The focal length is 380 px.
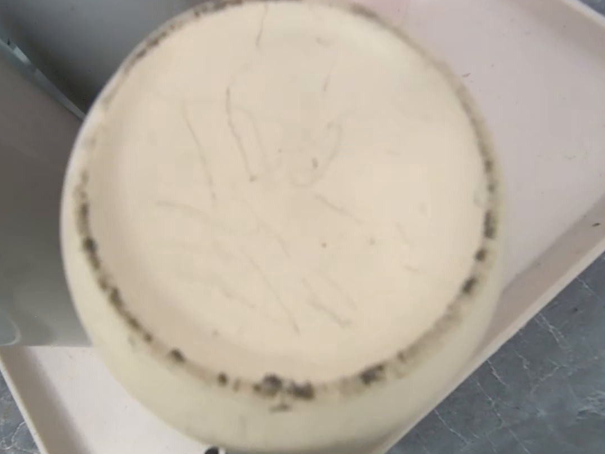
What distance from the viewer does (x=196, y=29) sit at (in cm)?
6.5

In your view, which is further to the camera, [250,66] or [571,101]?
[571,101]

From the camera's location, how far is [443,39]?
17.8cm

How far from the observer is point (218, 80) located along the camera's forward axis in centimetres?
6.3

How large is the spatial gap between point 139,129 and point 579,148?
16.1 cm

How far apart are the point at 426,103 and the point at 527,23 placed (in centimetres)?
14.3

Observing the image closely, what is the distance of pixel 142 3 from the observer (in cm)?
12.1

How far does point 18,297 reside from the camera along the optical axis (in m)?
0.090

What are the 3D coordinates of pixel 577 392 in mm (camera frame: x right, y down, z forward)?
(92, 53, 139)

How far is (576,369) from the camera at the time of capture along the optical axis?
5.55 inches

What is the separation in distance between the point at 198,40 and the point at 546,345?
0.481 feet

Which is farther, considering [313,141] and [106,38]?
[106,38]

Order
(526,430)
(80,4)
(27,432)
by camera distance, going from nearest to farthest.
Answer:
(80,4), (526,430), (27,432)

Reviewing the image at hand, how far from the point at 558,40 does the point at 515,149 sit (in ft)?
0.152

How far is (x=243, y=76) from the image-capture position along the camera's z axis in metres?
0.063

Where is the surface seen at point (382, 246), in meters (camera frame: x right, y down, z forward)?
(0.011, 0.003, 0.057)

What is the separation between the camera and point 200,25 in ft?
0.213

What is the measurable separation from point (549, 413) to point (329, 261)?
12.7cm

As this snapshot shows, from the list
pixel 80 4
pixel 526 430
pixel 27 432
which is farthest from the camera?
pixel 27 432

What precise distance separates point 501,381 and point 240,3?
141 millimetres

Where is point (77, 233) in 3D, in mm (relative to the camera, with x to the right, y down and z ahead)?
(-34, 1, 54)

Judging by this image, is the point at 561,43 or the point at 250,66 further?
the point at 561,43

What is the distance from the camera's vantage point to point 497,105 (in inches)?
6.57
